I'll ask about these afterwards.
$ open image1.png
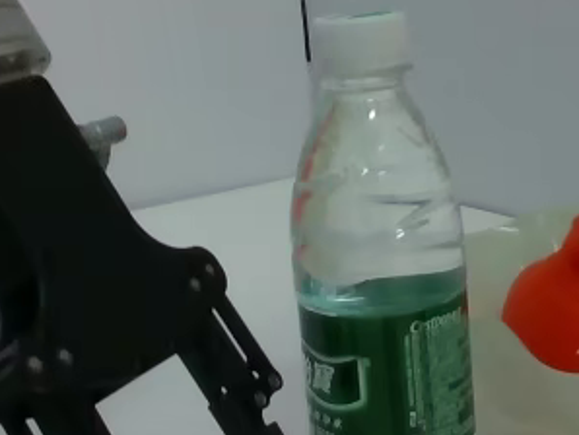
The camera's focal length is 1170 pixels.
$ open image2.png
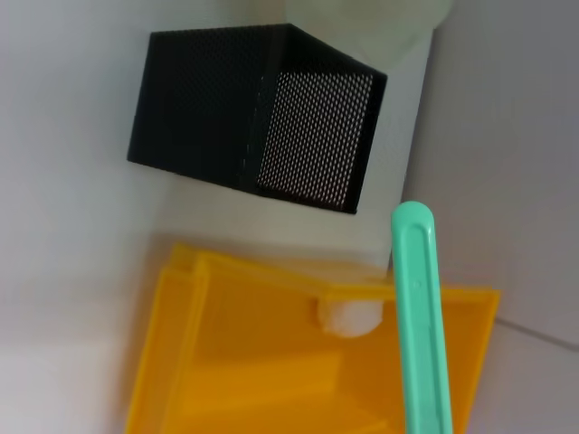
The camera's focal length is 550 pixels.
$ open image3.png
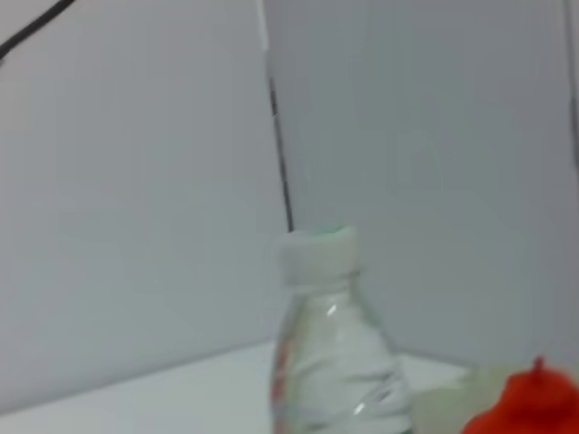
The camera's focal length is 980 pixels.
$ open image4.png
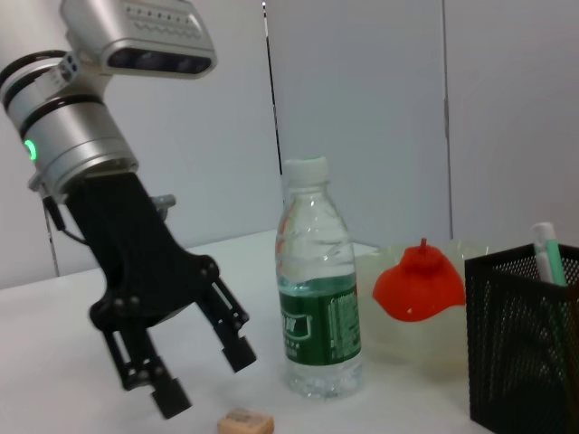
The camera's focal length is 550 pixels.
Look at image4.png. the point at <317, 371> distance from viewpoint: 404 millimeters
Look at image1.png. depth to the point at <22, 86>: 343 millimeters
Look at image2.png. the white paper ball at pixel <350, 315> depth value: 402 millimeters
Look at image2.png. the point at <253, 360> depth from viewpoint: 404 millimeters
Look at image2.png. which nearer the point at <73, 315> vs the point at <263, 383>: The point at <73, 315>
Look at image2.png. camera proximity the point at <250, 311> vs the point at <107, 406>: The point at <107, 406>
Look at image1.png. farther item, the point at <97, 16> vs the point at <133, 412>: The point at <97, 16>
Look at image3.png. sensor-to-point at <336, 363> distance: 394 millimeters
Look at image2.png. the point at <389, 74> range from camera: 446 millimeters
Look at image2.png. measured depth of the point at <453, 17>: 461 millimeters
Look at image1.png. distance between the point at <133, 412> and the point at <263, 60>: 518 millimeters
